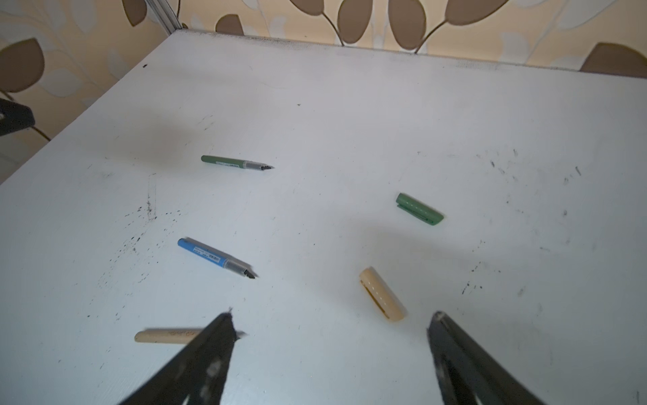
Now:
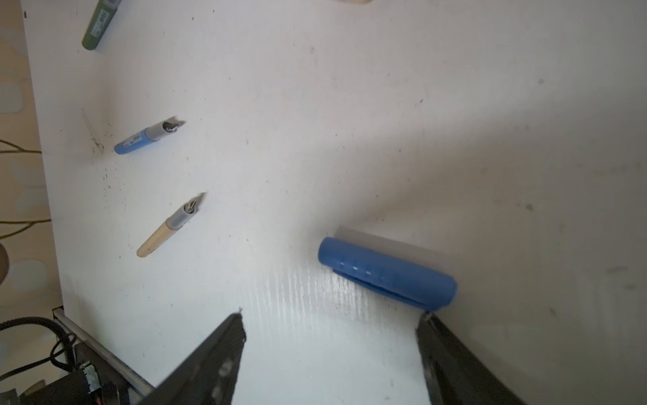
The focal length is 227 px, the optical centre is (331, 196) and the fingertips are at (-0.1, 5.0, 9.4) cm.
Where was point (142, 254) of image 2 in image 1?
[138, 342]
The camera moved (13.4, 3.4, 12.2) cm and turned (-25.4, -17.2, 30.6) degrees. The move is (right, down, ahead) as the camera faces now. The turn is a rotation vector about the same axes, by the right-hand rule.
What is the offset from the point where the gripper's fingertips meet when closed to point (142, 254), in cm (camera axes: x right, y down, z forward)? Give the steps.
Same point in image 1: (138, 342)
Lens distortion: small
Without the rotation = (138, 342) rotated by (25.4, 17.2, -30.6) degrees = (301, 257)
Shift in x = 301 - 142 = 159 px
Pixels from centre = 301 - 331 = -30 px
Depth = (focal length · move right - pixels from centre · move ahead) / shift = (227 · 13.4 - (-30) · 12.2) / 159 = (3041.8 - (-366)) / 159 = 3407.8 / 159 = 21.4 cm
Right of the camera ≈ -17.9 cm
Down from the camera ≈ 5.1 cm
From the fingertips = (right, down, depth) - fingertips = (-17.9, 5.1, 21.4) - (-0.1, 5.0, 9.4) = (-17.8, 0.1, 12.0) cm
Would the fingertips close on that exact spot? no
